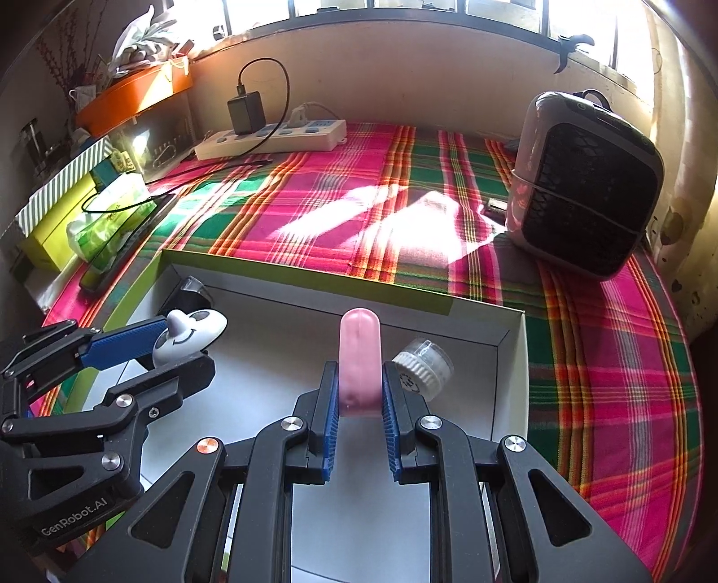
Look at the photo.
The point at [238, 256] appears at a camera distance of 0.204m.
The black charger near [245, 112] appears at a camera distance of 0.316m.
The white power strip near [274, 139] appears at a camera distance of 0.323m.
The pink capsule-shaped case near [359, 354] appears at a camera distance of 0.111m.
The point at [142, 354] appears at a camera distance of 0.115m.
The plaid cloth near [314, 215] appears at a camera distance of 0.229m.
